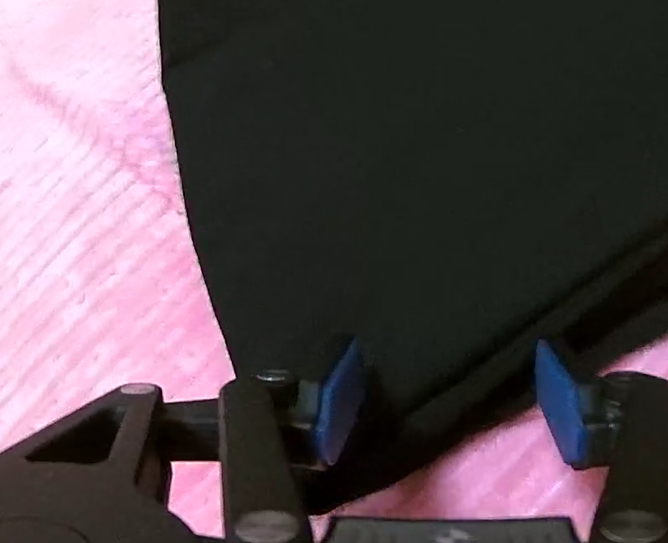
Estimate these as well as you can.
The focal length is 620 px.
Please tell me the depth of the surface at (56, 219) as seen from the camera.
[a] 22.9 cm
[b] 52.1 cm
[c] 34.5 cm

c

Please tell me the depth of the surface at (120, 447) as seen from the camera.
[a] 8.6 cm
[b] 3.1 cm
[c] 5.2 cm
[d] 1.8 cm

a

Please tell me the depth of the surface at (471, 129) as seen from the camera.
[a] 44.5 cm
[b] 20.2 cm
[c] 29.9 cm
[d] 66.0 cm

b

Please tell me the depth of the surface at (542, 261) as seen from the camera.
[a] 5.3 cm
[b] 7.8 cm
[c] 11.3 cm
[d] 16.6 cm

d

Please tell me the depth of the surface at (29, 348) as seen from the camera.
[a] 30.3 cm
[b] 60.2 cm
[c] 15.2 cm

a

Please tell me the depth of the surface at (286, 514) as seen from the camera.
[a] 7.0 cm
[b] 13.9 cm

a

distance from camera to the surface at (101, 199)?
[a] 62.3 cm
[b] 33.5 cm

b

